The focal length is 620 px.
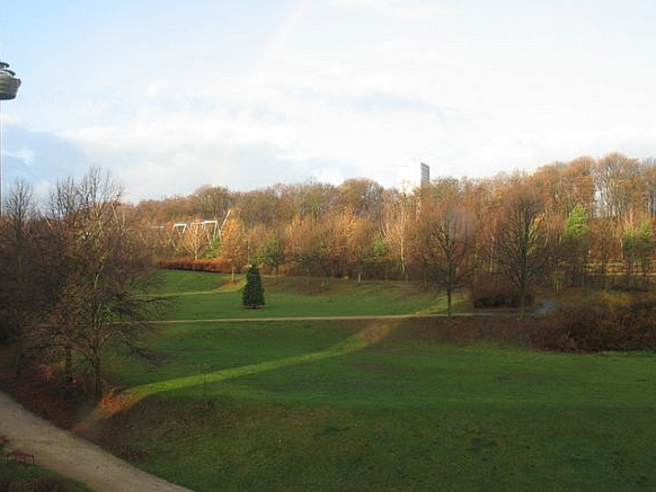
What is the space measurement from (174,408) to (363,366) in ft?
28.5

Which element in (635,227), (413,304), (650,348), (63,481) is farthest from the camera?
(635,227)

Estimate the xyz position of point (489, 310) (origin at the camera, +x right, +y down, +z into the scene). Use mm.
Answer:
(10351, 4116, 39592)

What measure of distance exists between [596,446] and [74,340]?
1650 cm

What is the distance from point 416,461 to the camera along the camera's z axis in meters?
14.6

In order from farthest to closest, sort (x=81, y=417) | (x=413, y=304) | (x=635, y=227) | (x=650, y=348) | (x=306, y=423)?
(x=635, y=227)
(x=413, y=304)
(x=650, y=348)
(x=81, y=417)
(x=306, y=423)

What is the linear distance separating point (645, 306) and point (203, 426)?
2417 centimetres

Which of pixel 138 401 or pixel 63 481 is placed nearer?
pixel 63 481

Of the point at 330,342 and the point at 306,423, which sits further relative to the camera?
the point at 330,342

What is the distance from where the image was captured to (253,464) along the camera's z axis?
15.2m

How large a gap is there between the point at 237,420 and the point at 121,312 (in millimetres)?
6531

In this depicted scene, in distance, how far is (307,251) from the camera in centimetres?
6822

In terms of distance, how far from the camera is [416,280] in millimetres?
59914

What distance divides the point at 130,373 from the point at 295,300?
104ft

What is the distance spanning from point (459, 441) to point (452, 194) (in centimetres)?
6441

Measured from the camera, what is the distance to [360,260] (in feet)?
216

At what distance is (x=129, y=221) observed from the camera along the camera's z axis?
107 ft

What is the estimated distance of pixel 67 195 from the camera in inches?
949

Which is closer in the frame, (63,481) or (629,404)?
(63,481)

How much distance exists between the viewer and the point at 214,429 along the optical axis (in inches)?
687

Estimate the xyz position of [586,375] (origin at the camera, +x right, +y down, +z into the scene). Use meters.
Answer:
(9.63, 4.83, 22.96)

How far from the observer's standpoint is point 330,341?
3231cm

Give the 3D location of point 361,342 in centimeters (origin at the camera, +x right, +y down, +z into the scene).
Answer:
(172, 502, 3204)
